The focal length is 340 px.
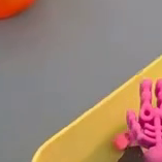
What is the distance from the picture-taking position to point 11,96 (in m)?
0.27

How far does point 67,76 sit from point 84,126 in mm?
92

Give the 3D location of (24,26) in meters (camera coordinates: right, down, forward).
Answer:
(-0.047, -0.046, 0.306)

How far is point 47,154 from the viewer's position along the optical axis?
0.18 m

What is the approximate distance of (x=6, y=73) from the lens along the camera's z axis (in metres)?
0.28

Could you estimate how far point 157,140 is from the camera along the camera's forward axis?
0.341 ft

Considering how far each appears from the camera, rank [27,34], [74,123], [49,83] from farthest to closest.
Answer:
1. [27,34]
2. [49,83]
3. [74,123]

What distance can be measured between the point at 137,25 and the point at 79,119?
16.7 centimetres

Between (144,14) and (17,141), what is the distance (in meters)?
0.18

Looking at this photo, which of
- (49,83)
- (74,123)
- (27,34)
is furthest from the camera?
(27,34)

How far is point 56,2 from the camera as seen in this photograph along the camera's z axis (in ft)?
1.08

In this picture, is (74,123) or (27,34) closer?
(74,123)

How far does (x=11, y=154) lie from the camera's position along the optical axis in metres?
0.24

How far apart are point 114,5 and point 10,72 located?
12.5 centimetres

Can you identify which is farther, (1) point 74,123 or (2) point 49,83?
(2) point 49,83

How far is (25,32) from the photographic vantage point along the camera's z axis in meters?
0.30

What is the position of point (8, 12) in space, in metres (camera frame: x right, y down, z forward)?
(-0.060, -0.057, 0.306)

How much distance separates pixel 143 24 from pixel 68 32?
0.07 meters

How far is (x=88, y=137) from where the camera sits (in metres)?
0.21

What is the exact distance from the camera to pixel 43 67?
0.28m

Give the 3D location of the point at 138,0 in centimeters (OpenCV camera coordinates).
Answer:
(5.9, -8.1, 34.6)

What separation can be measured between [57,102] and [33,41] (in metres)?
0.06
